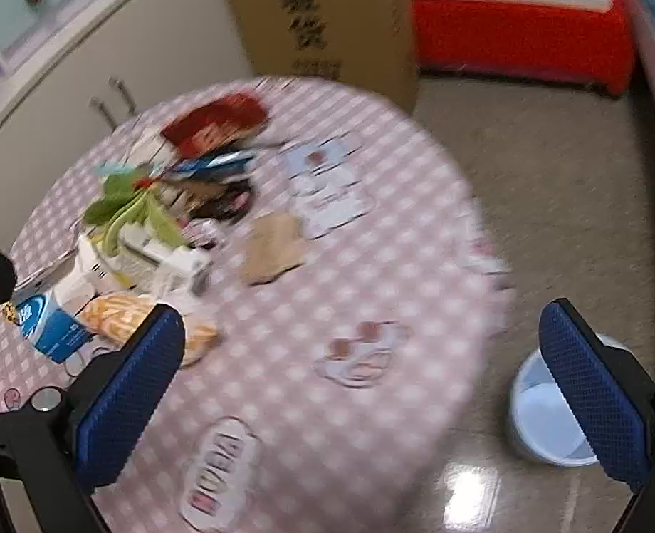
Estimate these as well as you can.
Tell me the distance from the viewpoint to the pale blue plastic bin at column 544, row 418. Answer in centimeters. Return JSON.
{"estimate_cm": 83.7}
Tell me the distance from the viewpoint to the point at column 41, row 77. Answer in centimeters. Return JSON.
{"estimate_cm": 63.5}
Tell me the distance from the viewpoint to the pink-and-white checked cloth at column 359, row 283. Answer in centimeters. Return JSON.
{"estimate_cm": 35.6}
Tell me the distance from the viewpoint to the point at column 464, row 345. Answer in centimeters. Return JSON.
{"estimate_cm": 30.8}
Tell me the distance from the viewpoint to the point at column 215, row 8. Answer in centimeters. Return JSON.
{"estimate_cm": 102.1}
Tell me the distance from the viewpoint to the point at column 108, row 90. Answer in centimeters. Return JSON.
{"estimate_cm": 79.7}
